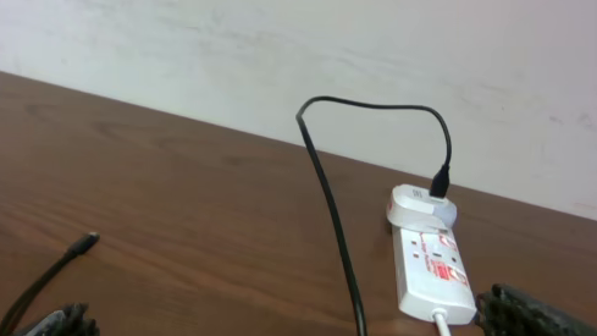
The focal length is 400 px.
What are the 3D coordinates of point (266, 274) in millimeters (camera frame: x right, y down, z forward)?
(-29, 97, 356)

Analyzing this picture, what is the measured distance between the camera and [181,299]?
1.005ft

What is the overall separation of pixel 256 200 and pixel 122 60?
341mm

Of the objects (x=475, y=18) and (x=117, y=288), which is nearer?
(x=117, y=288)

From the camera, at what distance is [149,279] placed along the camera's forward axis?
319mm

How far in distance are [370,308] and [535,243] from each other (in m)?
0.29

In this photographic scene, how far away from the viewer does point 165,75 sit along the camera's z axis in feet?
2.00

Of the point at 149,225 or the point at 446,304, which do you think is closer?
the point at 446,304

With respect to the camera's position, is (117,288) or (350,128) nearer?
(117,288)

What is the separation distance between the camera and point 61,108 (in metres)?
0.57

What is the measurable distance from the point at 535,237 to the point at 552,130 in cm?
16.1

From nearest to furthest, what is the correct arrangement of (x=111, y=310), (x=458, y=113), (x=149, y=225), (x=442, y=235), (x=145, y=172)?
1. (x=111, y=310)
2. (x=149, y=225)
3. (x=442, y=235)
4. (x=145, y=172)
5. (x=458, y=113)

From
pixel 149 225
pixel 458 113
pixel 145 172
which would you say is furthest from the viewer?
pixel 458 113

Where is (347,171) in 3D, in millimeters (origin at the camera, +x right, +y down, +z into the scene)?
(70, 6, 583)

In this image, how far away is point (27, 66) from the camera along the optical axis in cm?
63.3

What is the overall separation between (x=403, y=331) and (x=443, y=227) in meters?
0.14

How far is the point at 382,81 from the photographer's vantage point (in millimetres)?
577

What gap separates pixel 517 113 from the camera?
0.58 metres

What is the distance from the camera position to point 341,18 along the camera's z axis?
0.55 m

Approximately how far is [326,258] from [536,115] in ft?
1.27

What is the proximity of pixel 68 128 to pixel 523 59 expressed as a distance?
2.021ft

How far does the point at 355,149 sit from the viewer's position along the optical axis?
62.4cm

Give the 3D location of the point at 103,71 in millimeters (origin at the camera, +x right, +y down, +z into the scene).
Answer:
(-313, -154, 620)
